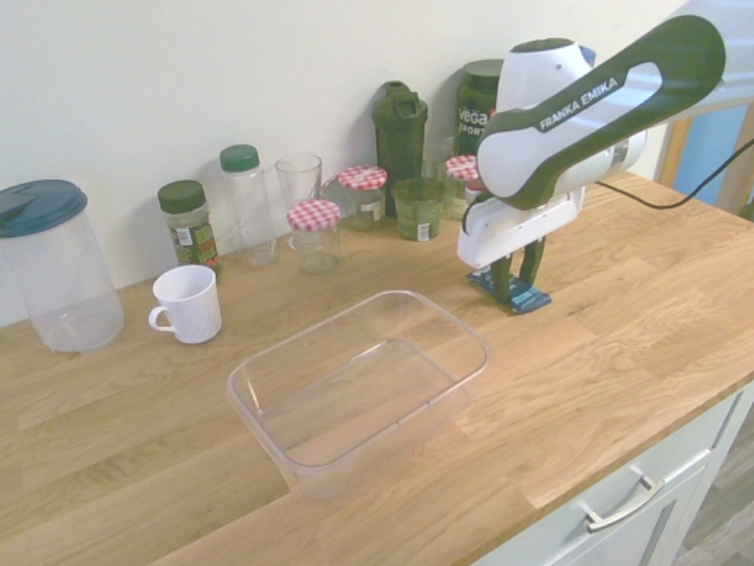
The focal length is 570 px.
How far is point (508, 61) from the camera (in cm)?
62.1
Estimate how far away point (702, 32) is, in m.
0.381
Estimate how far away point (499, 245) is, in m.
0.721
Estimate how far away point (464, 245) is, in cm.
71.3
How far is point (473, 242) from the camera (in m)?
0.698
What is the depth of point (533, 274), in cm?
81.5
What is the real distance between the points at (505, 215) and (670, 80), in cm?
30.2
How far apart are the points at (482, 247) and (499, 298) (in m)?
0.128
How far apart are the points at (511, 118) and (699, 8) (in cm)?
17.4
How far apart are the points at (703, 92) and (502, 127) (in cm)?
17.8
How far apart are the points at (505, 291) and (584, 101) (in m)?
0.363
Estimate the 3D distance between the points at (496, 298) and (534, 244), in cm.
9.1
